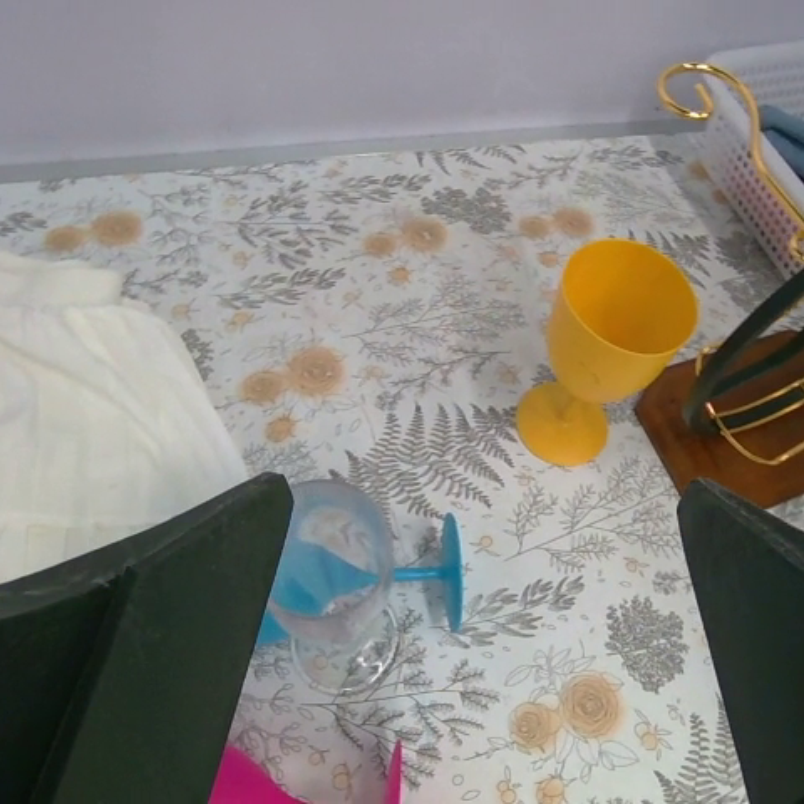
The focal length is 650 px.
| the white cloth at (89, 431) offset from gripper (L/R) | left 0.258 metres |
| the yellow goblet lateral offset from jaws | right 0.092 metres |
| depth of the yellow goblet | 0.427 metres |
| jaw tips to the white cloth forward along the tool axis | 0.178 metres |
